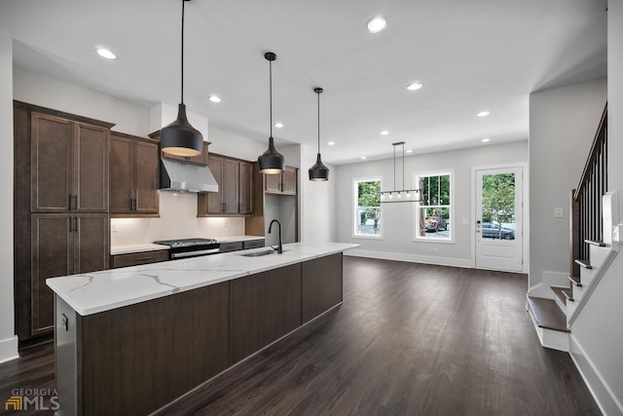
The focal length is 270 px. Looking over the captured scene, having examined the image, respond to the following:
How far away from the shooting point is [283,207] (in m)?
6.32

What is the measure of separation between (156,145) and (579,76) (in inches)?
215

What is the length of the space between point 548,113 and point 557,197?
3.56ft

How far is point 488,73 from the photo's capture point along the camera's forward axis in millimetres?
3006

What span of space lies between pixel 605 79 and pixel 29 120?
6259 mm

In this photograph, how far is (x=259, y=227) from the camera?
17.6 ft

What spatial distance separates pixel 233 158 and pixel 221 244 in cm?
168

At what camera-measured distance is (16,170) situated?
254 cm

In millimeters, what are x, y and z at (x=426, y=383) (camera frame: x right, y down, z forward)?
(895, 1360, 2068)

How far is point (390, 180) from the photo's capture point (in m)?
7.55

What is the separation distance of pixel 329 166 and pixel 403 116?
4.23 m

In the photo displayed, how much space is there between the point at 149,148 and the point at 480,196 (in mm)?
6793

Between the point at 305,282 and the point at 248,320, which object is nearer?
the point at 248,320

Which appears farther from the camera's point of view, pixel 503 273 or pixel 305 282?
pixel 503 273

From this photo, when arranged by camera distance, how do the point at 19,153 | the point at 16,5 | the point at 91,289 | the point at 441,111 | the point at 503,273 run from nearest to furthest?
the point at 91,289 < the point at 16,5 < the point at 19,153 < the point at 441,111 < the point at 503,273

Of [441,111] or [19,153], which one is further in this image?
[441,111]

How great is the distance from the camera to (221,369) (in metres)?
2.13

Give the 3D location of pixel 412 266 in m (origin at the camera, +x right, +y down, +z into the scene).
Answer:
(2.49, 1.44, 6.59)

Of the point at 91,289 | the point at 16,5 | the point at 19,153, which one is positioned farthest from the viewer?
the point at 19,153

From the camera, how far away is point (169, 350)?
5.85 ft

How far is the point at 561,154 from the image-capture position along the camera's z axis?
3385 mm

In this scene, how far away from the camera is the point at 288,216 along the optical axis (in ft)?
20.5

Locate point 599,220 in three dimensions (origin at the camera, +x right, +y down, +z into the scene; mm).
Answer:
(2593, 114, 2402)
